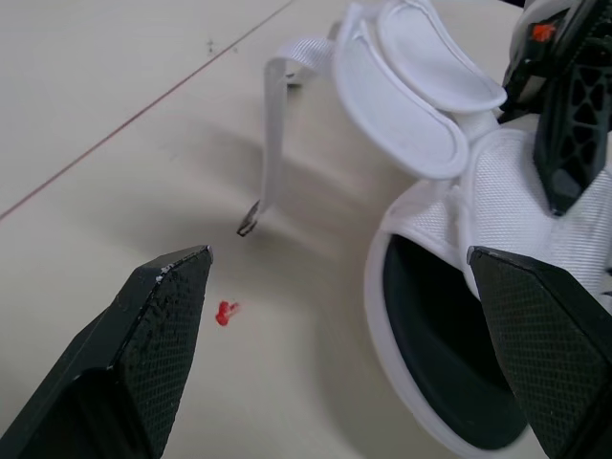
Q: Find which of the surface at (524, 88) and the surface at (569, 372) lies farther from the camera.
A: The surface at (524, 88).
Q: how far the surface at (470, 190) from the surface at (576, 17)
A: 9.8 cm.
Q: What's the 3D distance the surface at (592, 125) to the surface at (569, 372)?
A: 13.7 cm.
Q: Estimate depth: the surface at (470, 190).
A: 15.7 cm.
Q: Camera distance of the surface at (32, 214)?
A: 20.3 cm.
